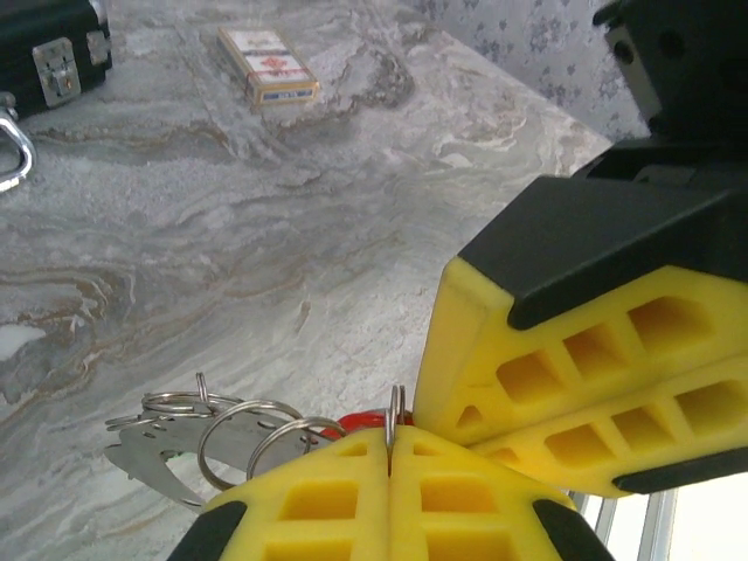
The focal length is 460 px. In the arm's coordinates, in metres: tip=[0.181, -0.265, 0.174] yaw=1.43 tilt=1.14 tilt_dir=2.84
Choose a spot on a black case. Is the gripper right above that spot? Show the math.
Black case: pixel (55, 53)
Where the gripper would land: (277, 559)
Offset right in the image ≈ -0.184 m
Offset up in the image ≈ 0.260 m
Image right, in the arm's axes = (cos(yaw), sin(yaw)) = (cos(1.43), sin(1.43)) = (0.140, 0.990)
Image up, in the arm's axes = (-sin(yaw), cos(yaw)) = (-0.990, 0.140)
Move = offset right · image right + offset up · image up = -0.184 · (0.140, 0.990) + 0.260 · (-0.990, 0.140) = (-0.283, -0.146) m
Goal = tip + move = (0.181, -0.265) + (-0.283, -0.146) = (-0.102, -0.411) m
Distance to move = √((-0.283)² + (-0.146)²) = 0.318 m
Lined up (within 0.02 m)? 0.318 ≥ 0.02, so no
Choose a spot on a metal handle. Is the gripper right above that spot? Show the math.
Metal handle: pixel (12, 178)
Where the gripper would land: (277, 559)
Offset right in the image ≈ -0.186 m
Offset up in the image ≈ 0.186 m
Image right, in the arm's axes = (cos(yaw), sin(yaw)) = (cos(1.43), sin(1.43)) = (0.140, 0.990)
Image up, in the arm's axes = (-sin(yaw), cos(yaw)) = (-0.990, 0.140)
Move = offset right · image right + offset up · image up = -0.186 · (0.140, 0.990) + 0.186 · (-0.990, 0.140) = (-0.210, -0.158) m
Goal = tip + move = (0.181, -0.265) + (-0.210, -0.158) = (-0.029, -0.423) m
Distance to move = √((-0.210)² + (-0.158)²) = 0.263 m
Lined up (within 0.02 m)? 0.263 ≥ 0.02, so no
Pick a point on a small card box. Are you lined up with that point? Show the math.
Small card box: pixel (274, 75)
Where the gripper would land: (277, 559)
Offset right in the image ≈ -0.057 m
Offset up in the image ≈ 0.351 m
Image right, in the arm's axes = (cos(yaw), sin(yaw)) = (cos(1.43), sin(1.43)) = (0.140, 0.990)
Image up, in the arm's axes = (-sin(yaw), cos(yaw)) = (-0.990, 0.140)
Move = offset right · image right + offset up · image up = -0.057 · (0.140, 0.990) + 0.351 · (-0.990, 0.140) = (-0.355, -0.007) m
Goal = tip + move = (0.181, -0.265) + (-0.355, -0.007) = (-0.174, -0.272) m
Distance to move = √((-0.355)² + (-0.007)²) = 0.355 m
Lined up (within 0.02 m)? 0.355 ≥ 0.02, so no
